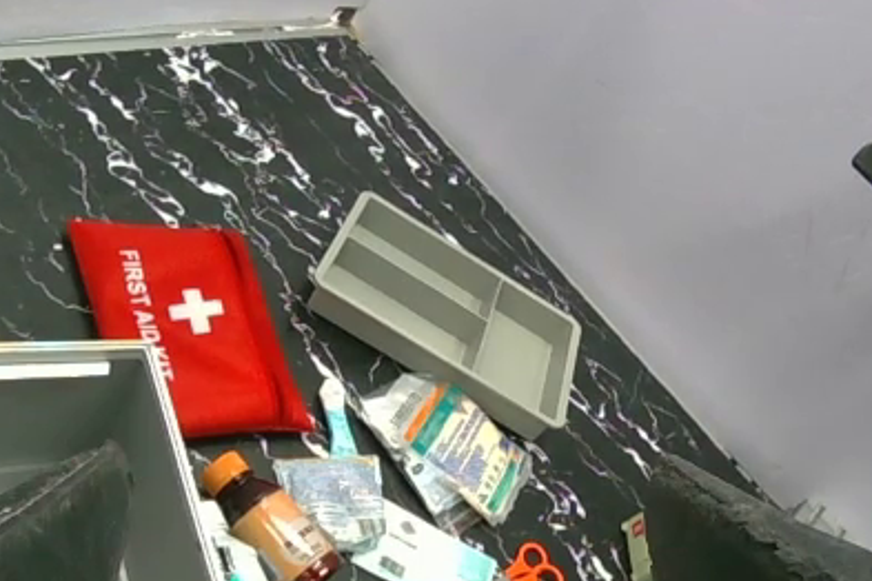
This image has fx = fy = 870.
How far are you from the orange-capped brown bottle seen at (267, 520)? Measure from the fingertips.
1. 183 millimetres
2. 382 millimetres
2

